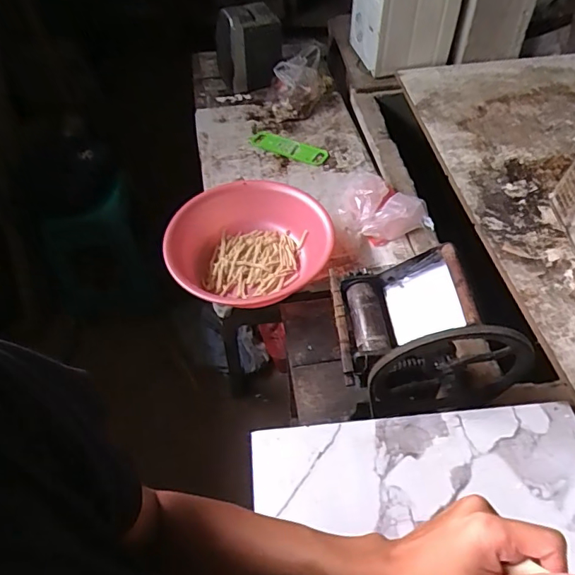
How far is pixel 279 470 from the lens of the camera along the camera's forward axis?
695 mm

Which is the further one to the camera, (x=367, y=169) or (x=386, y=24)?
(x=386, y=24)

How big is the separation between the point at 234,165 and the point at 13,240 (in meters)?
0.848

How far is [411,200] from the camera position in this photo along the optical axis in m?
1.342

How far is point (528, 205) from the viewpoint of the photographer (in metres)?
1.362

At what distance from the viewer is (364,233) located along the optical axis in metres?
1.325

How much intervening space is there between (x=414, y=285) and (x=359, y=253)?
397 millimetres

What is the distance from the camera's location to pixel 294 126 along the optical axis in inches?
67.27

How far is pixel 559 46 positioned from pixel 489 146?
956mm

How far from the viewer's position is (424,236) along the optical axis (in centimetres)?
133.6

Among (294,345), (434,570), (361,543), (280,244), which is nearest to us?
(434,570)

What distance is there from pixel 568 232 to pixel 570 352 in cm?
38.6

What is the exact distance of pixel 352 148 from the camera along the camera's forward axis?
160.9cm

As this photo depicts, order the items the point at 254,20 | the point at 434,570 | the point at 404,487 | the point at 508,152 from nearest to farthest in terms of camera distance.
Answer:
the point at 434,570 < the point at 404,487 < the point at 508,152 < the point at 254,20

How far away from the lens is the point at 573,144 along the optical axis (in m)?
1.537

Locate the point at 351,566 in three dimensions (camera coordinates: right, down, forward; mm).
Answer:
(47, 204, 354)

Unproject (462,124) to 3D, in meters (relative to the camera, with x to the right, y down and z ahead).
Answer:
(0.586, -0.545, 1.622)

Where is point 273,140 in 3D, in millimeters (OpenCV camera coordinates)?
(-49, -496, 1631)

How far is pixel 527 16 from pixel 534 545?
1.956m

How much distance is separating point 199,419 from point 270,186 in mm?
862

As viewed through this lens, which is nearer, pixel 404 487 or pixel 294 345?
pixel 404 487

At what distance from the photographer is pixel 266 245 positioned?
1.298m

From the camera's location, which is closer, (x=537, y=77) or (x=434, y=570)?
(x=434, y=570)
